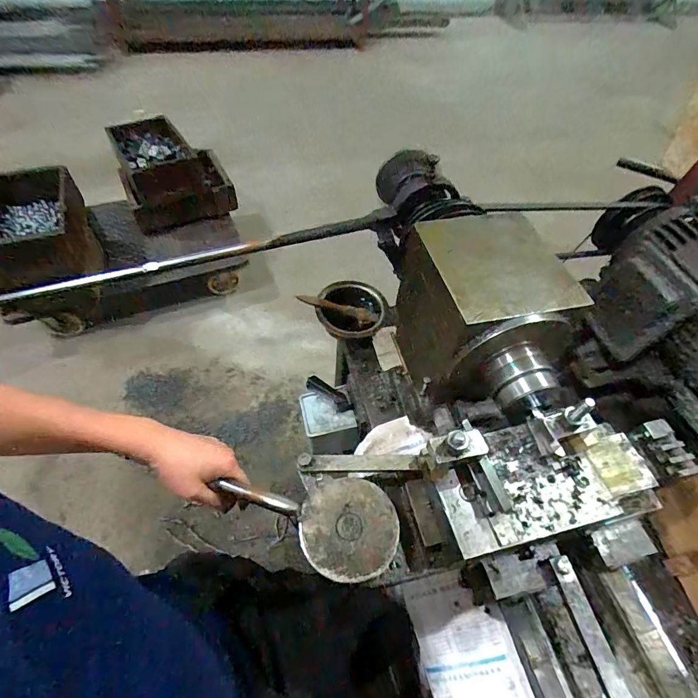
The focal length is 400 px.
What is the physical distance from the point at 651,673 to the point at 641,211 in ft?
2.090

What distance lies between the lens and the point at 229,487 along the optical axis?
440 millimetres

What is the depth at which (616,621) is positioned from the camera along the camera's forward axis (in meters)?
0.428

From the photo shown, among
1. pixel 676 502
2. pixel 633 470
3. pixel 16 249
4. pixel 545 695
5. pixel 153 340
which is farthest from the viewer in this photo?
pixel 153 340

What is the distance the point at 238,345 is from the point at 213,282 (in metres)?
0.271

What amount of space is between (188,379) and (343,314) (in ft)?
3.285

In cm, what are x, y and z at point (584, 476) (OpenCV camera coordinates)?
(24.8, 13.4, 42.3)

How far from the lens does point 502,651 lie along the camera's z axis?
461 millimetres

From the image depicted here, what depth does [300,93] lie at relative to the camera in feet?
1.206

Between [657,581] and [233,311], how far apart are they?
4.945 feet

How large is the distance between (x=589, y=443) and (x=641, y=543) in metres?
0.134

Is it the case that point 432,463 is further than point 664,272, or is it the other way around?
point 664,272

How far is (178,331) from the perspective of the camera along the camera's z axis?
1612mm

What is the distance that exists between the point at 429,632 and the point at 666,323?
50.9cm

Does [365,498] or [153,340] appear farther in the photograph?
[153,340]

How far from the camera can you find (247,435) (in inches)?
54.62

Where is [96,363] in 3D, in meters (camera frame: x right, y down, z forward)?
(-0.965, 0.054, 1.537)

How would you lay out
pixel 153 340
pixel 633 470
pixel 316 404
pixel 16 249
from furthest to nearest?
1. pixel 153 340
2. pixel 16 249
3. pixel 316 404
4. pixel 633 470

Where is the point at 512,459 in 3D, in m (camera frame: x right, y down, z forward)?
(0.175, 0.118, 0.432)

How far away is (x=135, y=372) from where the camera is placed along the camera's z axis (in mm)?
1529

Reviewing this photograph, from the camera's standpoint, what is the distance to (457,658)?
1.564 feet

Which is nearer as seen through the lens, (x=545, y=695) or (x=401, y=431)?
(x=545, y=695)

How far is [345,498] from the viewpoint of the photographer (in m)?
0.428
